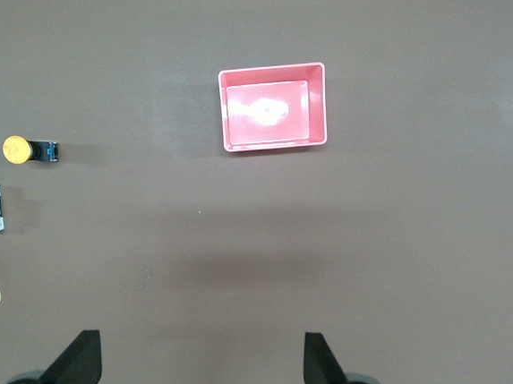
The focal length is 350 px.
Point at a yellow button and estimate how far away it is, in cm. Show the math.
Pixel: (16, 149)
Opposite edges: (6, 139), (27, 160)
Size in pixels = √((27 − 6)² + (160 − 139)²) = 30 px
Real size ≈ 4.0 cm
Distance = focal length × real size / size in pixels = 350 × 4.0 / 30 = 46.7 cm
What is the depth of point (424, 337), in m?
0.607
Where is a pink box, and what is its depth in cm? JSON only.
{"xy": [273, 106], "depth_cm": 53.6}
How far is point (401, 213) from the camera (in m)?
0.569
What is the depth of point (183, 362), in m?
0.618
